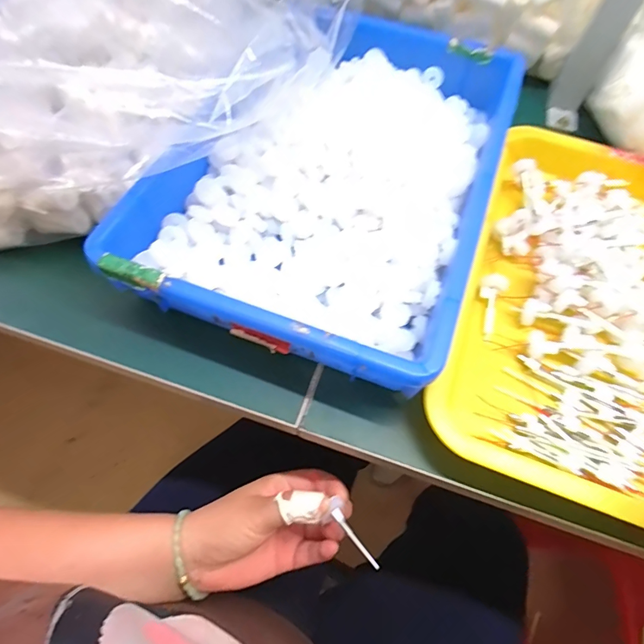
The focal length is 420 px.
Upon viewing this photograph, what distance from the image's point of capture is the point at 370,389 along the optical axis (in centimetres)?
30.9

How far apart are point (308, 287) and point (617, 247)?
247mm

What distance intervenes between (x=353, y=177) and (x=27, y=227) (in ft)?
0.90

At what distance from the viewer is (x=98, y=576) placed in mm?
300

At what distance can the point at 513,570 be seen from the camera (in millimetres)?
475

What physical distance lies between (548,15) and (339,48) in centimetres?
22.8

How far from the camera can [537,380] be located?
306 millimetres

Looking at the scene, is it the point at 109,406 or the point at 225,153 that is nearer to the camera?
the point at 225,153

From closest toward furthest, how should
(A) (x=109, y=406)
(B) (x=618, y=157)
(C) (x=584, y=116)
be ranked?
(B) (x=618, y=157)
(C) (x=584, y=116)
(A) (x=109, y=406)

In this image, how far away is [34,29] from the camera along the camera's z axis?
0.28 meters

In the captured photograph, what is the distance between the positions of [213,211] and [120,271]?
9.9 centimetres

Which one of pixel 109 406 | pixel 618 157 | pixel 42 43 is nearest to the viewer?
pixel 42 43

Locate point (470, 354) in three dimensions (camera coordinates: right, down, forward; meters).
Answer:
(0.110, 0.024, 0.314)

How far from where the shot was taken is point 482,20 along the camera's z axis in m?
0.45

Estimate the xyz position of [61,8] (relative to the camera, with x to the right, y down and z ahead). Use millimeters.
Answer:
(-168, -202, 273)

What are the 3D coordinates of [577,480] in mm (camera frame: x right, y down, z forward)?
(158, 98, 262)

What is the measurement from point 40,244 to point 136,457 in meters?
0.75

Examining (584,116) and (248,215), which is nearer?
(248,215)

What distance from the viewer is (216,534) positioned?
31.0cm

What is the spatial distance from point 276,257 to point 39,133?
7.15 inches

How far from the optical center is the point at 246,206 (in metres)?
0.35

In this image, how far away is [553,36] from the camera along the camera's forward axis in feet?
1.43

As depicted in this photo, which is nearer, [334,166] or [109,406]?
[334,166]
